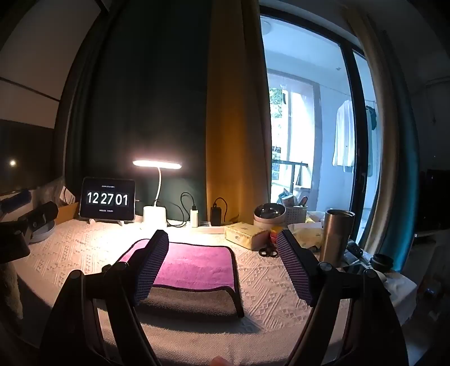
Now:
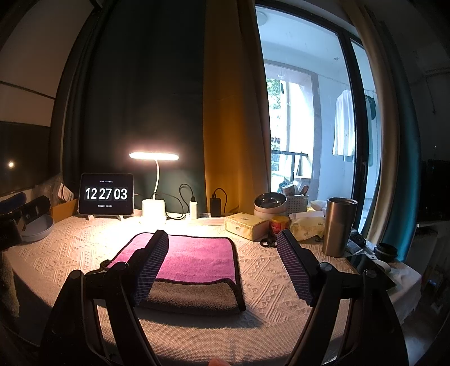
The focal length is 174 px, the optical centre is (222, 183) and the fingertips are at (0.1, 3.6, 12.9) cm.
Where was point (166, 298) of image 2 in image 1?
[168, 303]
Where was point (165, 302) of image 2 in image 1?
[166, 308]
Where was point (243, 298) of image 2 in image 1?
[242, 305]
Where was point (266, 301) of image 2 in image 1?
[263, 309]
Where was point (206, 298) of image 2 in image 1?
[206, 304]
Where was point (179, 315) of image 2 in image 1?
[179, 320]
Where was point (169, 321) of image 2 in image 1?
[170, 325]
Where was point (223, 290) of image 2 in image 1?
[222, 297]
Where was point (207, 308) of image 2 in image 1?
[207, 314]
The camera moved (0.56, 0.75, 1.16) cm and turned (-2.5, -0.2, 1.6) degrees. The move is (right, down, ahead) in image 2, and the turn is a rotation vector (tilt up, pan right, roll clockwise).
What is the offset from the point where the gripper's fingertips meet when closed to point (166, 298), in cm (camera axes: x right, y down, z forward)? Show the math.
Match in image 1: (168, 303)
Lens distortion: too large to triangulate
Depth by eye ≈ 22.9 cm
Right of the camera ≈ -9.1 cm
Down from the camera ≈ 18.7 cm
From the fingertips = (right, down, depth) - fingertips = (-9.1, 18.7, 22.9) - (0.1, 3.6, 12.9) = (-9.2, 15.1, 10.0) cm
Between the fingers? no
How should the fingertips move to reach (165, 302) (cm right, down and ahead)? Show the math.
Match in image 1: (166, 308)
Lens distortion: too large to triangulate
Depth by eye ≈ 21.9 cm
Right of the camera ≈ -9.1 cm
Down from the camera ≈ 19.0 cm
From the fingertips = (right, down, depth) - fingertips = (-9.1, 19.0, 21.9) - (0.1, 3.6, 12.9) = (-9.2, 15.4, 9.0) cm
Between the fingers? no
